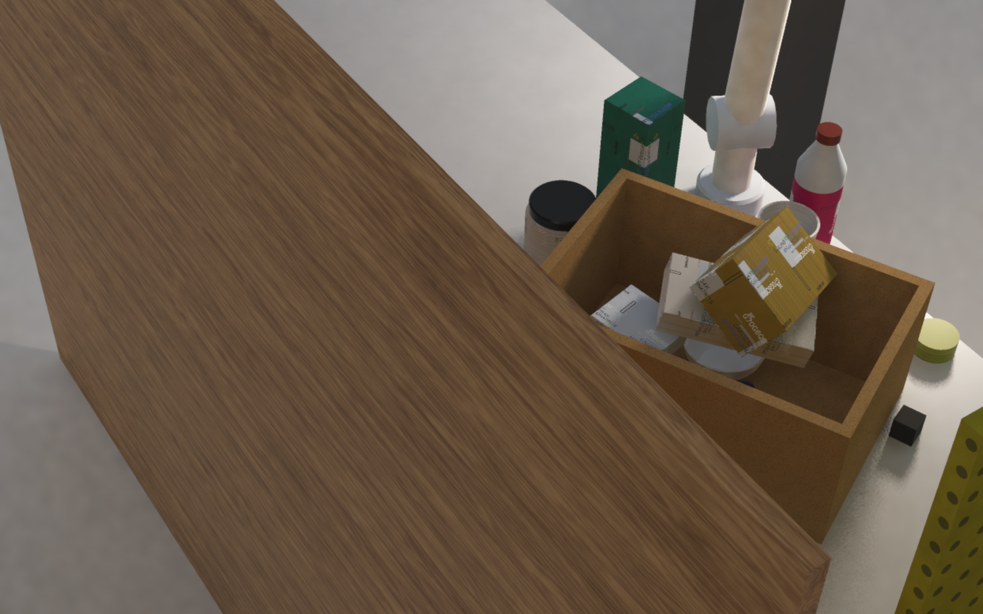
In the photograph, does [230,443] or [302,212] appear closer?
[302,212]

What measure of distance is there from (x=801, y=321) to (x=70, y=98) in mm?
1112

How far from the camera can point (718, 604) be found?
3.585 ft

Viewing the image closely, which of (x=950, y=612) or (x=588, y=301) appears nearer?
(x=950, y=612)

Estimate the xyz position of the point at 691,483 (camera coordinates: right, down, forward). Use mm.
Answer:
(138, 121, 1058)

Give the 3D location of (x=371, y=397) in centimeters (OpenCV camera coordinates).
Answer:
(-12.2, 9.2, 156.4)

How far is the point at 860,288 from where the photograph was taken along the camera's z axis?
1711mm

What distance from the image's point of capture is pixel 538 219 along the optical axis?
183.0 cm

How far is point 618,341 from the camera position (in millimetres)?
1597

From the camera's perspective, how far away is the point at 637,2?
4.086m

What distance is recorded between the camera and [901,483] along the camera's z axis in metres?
1.686

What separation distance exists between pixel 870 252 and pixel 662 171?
5.289ft

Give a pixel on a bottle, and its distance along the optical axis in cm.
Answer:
(822, 178), 185.6 cm

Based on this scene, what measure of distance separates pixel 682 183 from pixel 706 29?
1.211 m

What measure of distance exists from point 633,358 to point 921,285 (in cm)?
33.5

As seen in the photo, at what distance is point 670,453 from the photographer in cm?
106.8

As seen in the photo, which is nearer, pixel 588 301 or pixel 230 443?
pixel 588 301

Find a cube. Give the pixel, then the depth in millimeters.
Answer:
(907, 425), 1711 millimeters

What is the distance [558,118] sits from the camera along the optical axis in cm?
215.0
